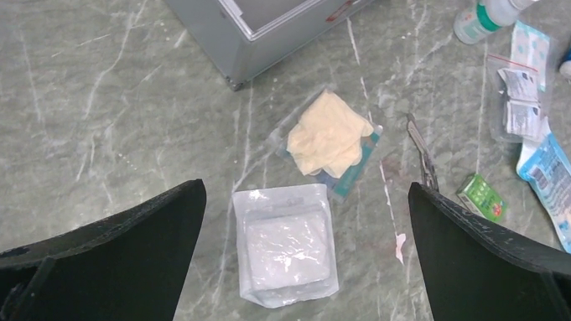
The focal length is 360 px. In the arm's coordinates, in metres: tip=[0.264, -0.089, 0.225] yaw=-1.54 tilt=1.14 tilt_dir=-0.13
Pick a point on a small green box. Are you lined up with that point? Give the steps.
Small green box: at (480, 198)
Going straight down, the gripper lands at: (240, 212)
Error right in the image ≈ 0.269 m
Error up in the image ≈ 0.022 m
Image right, in the arm's axes = (cos(yaw), sin(yaw)) = (cos(-1.54), sin(-1.54)) = (0.031, -1.000)
Image up, in the arm's axes = (-sin(yaw), cos(yaw)) = (1.000, 0.031)
Move = error right × image right + error up × image up = 0.269 × (0.031, -1.000) + 0.022 × (1.000, 0.031) = (0.030, -0.268) m
New position = tip + move = (0.264, -0.089) + (0.030, -0.268) = (0.294, -0.357) m
Length of the move = √(0.030² + (-0.268)²) = 0.270 m
Lined up (within 0.02 m)? 0.270 ≥ 0.02, so no
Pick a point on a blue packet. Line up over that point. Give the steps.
Blue packet: at (544, 168)
Going straight down, the gripper lands at: (240, 212)
Error right in the image ≈ 0.378 m
Error up in the image ≈ 0.062 m
Image right, in the arm's axes = (cos(yaw), sin(yaw)) = (cos(-1.54), sin(-1.54)) = (0.031, -1.000)
Image up, in the arm's axes = (-sin(yaw), cos(yaw)) = (1.000, 0.031)
Move = error right × image right + error up × image up = 0.378 × (0.031, -1.000) + 0.062 × (1.000, 0.031) = (0.074, -0.376) m
New position = tip + move = (0.264, -0.089) + (0.074, -0.376) = (0.338, -0.465) m
Length of the move = √(0.074² + (-0.376)²) = 0.383 m
Lined up before moving (within 0.02 m)? 0.383 ≥ 0.02, so no
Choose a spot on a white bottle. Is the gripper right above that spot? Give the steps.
White bottle: at (495, 12)
Going straight down, the gripper lands at: (240, 212)
Error right in the image ≈ 0.265 m
Error up in the image ≈ 0.229 m
Image right, in the arm's axes = (cos(yaw), sin(yaw)) = (cos(-1.54), sin(-1.54)) = (0.031, -1.000)
Image up, in the arm's axes = (-sin(yaw), cos(yaw)) = (1.000, 0.031)
Move = error right × image right + error up × image up = 0.265 × (0.031, -1.000) + 0.229 × (1.000, 0.031) = (0.237, -0.258) m
New position = tip + move = (0.264, -0.089) + (0.237, -0.258) = (0.501, -0.347) m
Length of the move = √(0.237² + (-0.258)²) = 0.350 m
Lined up (within 0.02 m)? 0.350 ≥ 0.02, so no
